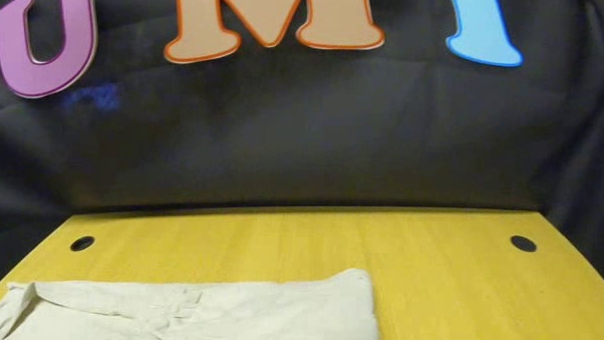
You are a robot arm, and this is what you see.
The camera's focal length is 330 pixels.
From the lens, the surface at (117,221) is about 0.649 meters away.
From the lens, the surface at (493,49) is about 0.507 meters away.
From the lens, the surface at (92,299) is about 0.356 meters away.
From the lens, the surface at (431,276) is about 0.410 meters away.
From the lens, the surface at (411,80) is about 0.537 meters away.
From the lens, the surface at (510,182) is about 0.592 meters away.
